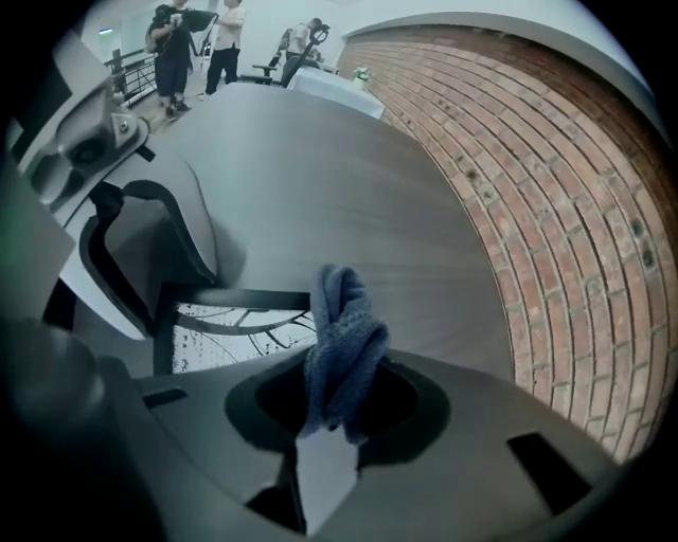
distance from camera to the point at (212, 300)?
A: 20.8 cm B: 10.8 cm
B
Say the depth of the point at (324, 305).
A: 10.1 cm B: 17.8 cm
A
Tell me if the point at (449, 149) is nearer to the camera than 20 cm.
A: Yes B: No
B
